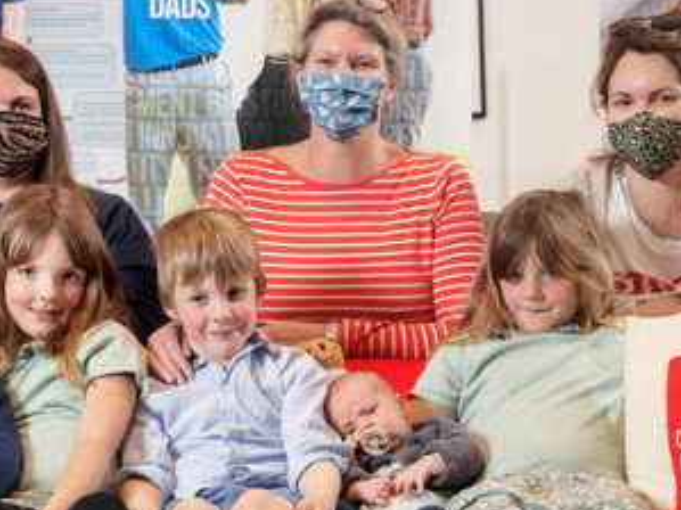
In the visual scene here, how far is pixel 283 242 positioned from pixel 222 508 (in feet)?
2.73

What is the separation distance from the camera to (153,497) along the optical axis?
1.95 meters

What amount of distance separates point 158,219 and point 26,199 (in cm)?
133

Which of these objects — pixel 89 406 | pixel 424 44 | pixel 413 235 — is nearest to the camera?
pixel 89 406

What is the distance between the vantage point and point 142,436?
2.05 metres

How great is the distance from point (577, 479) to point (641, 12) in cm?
201

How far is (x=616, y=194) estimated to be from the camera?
8.69 feet

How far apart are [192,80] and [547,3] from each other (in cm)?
108

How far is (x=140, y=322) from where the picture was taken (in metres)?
2.40

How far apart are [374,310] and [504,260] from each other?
47 centimetres

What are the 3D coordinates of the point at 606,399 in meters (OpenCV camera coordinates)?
(0.47, 0.25, 2.15)

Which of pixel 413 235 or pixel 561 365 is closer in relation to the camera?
pixel 561 365

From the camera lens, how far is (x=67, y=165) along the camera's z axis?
254 cm

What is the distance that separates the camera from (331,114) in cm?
264

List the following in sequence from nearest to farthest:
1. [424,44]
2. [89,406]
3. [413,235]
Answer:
1. [89,406]
2. [413,235]
3. [424,44]

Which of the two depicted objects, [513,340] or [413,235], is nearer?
[513,340]

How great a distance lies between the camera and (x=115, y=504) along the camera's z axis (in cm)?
178

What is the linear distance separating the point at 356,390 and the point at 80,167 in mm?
1707

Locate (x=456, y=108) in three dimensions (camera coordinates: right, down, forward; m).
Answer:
(0.34, -0.42, 3.52)

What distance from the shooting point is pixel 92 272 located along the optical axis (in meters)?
2.18

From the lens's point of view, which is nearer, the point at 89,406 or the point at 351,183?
the point at 89,406

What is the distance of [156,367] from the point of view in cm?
210

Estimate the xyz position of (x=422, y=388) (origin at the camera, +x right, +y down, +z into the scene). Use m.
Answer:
(0.15, 0.25, 2.25)
